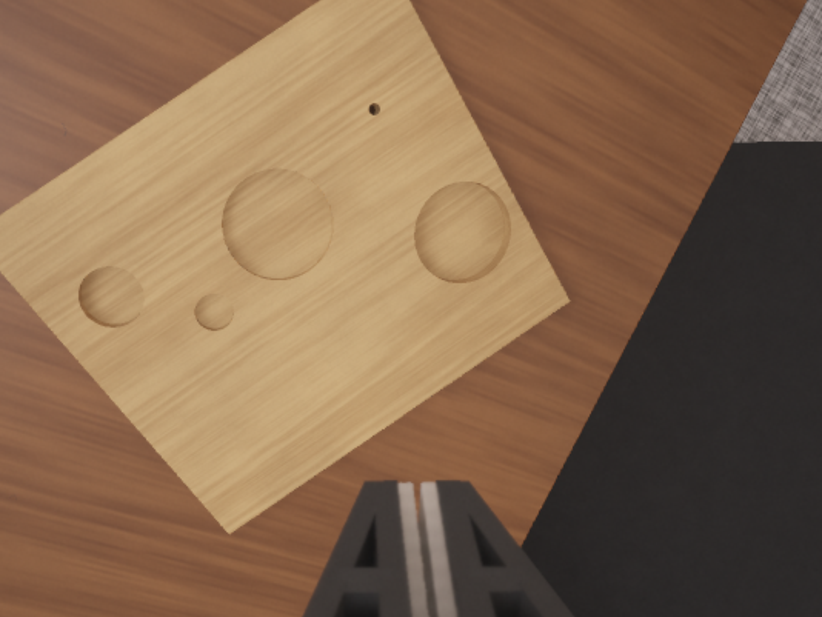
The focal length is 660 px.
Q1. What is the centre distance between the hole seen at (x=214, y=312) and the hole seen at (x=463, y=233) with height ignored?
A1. ~0.10 m

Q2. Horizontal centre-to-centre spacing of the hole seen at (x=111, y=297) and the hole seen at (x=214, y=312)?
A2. ~0.04 m

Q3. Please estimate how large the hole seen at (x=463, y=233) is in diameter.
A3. ~0.04 m

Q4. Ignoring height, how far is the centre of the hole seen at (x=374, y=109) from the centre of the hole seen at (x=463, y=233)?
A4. ~0.06 m

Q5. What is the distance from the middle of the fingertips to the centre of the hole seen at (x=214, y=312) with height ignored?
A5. ~0.03 m

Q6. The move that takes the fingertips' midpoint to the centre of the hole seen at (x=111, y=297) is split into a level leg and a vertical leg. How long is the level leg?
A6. ~0.07 m

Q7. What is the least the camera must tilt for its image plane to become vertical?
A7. ~69°

